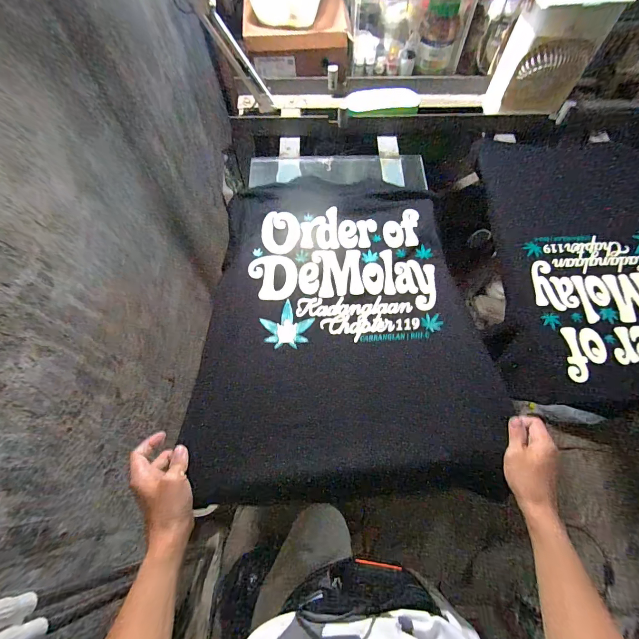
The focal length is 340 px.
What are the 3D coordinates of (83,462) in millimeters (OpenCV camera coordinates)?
(-495, 302, 756)

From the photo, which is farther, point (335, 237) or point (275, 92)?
point (275, 92)

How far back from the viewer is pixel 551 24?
677 mm

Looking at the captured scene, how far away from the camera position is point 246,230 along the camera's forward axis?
0.72 metres

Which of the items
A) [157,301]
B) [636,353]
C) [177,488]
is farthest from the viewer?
[157,301]

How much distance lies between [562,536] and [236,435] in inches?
19.24

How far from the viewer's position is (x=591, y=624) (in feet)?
1.11

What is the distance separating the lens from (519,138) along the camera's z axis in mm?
857

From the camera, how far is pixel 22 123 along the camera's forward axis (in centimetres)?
63.8

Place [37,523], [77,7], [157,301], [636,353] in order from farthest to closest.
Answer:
[157,301]
[77,7]
[37,523]
[636,353]

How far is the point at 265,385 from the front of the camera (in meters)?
0.64

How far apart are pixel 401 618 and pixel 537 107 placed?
106.2 centimetres

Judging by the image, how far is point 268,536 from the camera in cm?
58.4

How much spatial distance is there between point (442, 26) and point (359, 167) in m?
0.41

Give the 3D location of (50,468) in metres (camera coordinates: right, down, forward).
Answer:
(-0.500, 0.279, 0.672)

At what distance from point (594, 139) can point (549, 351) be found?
656 millimetres

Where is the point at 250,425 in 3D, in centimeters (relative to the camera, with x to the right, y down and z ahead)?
(-12.2, 19.1, 62.3)

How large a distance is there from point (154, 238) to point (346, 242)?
2.244 feet

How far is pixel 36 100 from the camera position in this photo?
675 millimetres

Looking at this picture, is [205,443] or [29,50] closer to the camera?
[205,443]

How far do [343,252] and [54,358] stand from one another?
593mm

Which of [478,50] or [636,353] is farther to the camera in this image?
[478,50]

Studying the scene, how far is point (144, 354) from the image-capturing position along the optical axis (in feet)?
3.37
